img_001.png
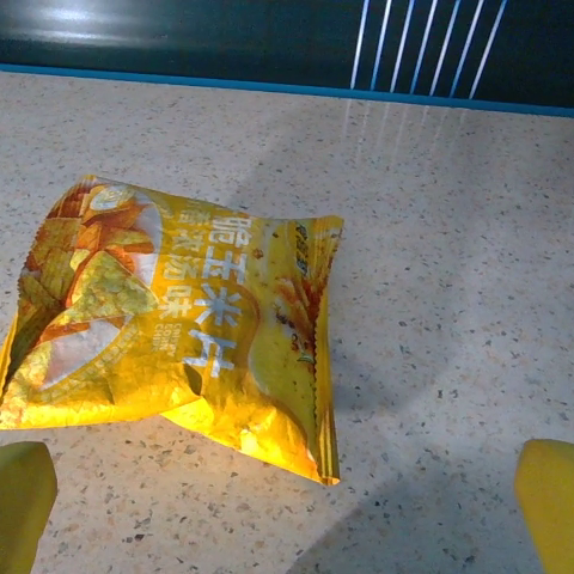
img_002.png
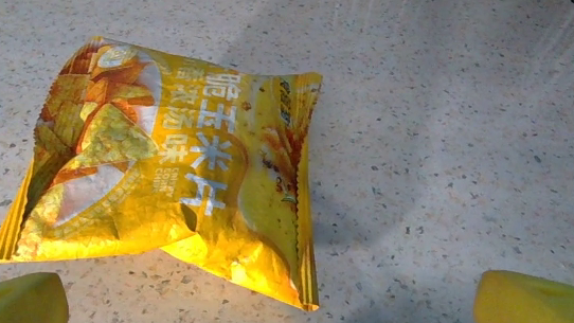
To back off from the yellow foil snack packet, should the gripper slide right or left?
right
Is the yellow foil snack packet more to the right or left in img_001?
left
